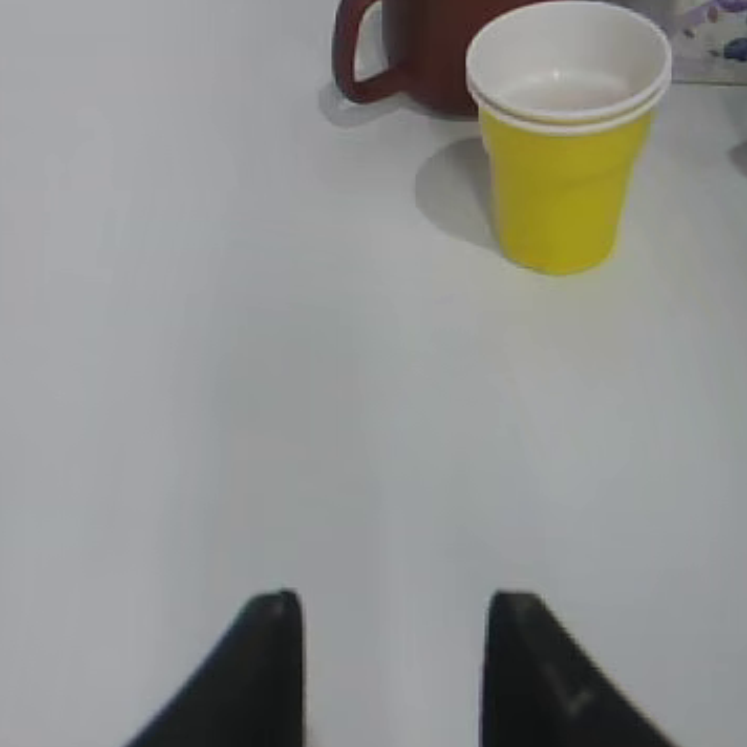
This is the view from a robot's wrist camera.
the cup @ <569, 133> est. width = 57 mm.
the cup @ <569, 133> distance from lens = 349 mm.
the cup @ <569, 133> actual length = 101 mm.
